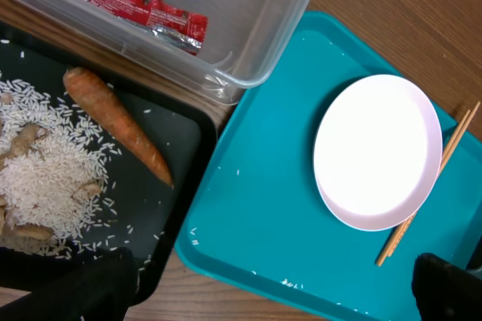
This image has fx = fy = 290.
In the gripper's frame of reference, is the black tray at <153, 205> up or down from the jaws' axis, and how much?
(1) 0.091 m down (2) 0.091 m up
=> (1) 0.091 m down
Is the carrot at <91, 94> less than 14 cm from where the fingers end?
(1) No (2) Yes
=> (1) No
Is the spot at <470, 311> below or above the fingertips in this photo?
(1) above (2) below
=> (2) below
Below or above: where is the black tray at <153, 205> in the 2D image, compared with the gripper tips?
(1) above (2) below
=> (1) above
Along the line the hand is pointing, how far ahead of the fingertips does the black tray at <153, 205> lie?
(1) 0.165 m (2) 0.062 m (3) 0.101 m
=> (1) 0.165 m
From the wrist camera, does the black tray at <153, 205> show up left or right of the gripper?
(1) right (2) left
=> (2) left
